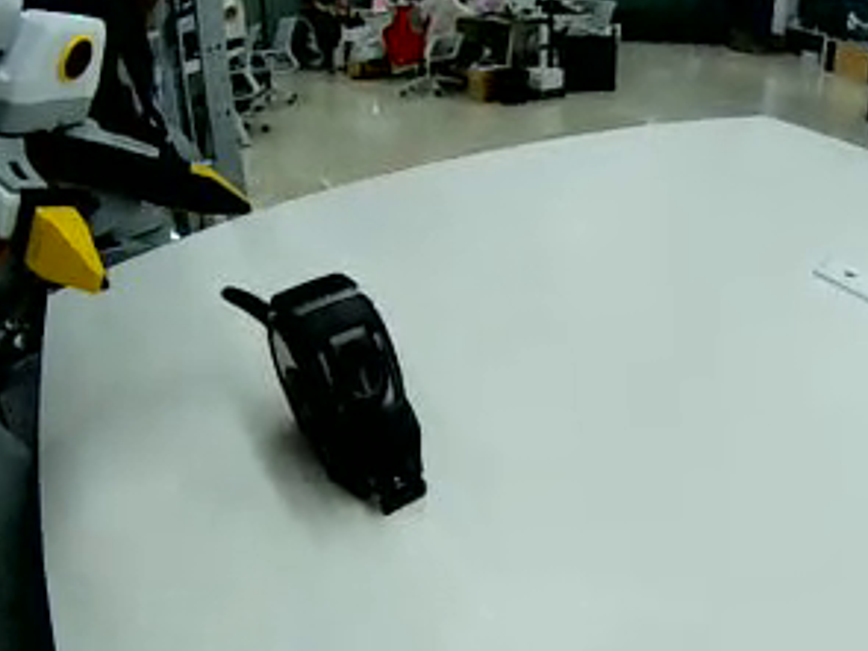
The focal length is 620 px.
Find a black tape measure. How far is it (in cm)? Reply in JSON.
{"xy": [331, 346], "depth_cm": 25.9}
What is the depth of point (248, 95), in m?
4.21
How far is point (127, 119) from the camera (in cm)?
87.9
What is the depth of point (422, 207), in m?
0.59
